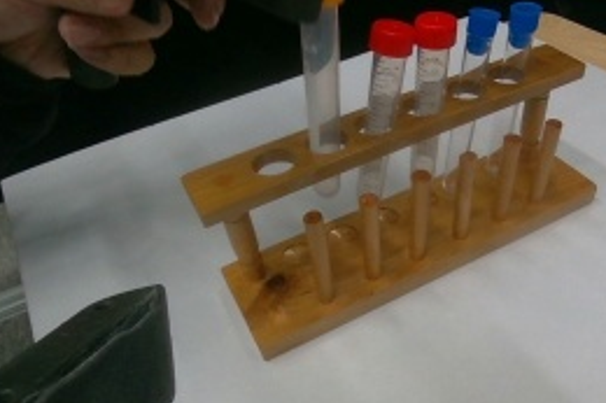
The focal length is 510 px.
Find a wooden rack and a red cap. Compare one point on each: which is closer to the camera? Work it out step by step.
Wooden rack: pixel (308, 283), depth: about 29.2 cm
Red cap: pixel (392, 36), depth: about 23.0 cm
Compare the depths: 23.0 < 29.2
Answer: red cap
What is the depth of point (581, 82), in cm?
44.8
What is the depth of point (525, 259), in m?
0.313
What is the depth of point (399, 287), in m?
0.292
